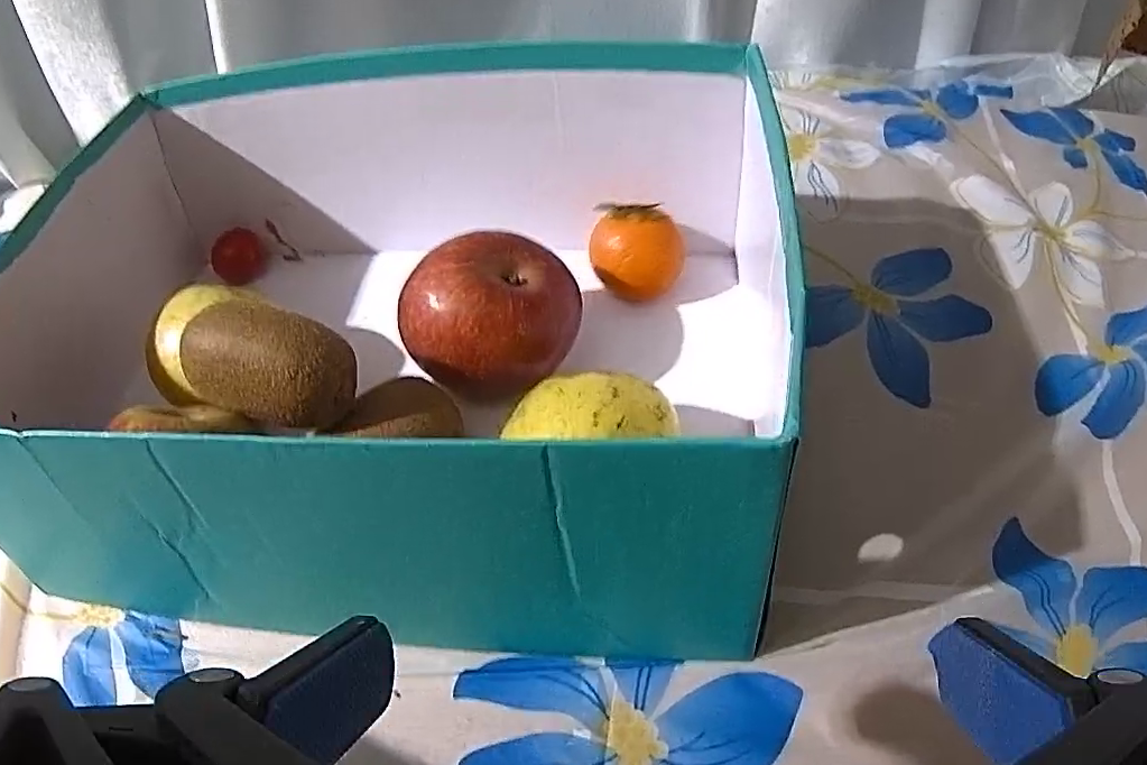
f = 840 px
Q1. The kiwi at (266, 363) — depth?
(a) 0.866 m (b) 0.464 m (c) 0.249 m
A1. (c) 0.249 m

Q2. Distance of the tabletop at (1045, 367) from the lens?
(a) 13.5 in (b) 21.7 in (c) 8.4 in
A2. (a) 13.5 in

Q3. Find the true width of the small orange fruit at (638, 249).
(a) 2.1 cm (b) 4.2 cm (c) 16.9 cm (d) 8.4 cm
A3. (b) 4.2 cm

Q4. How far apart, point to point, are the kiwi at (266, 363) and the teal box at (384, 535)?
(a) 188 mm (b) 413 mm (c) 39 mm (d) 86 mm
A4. (d) 86 mm

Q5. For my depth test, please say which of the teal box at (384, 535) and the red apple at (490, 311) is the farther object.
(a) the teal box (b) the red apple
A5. (b) the red apple

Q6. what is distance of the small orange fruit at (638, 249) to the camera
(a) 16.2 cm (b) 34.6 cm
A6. (b) 34.6 cm

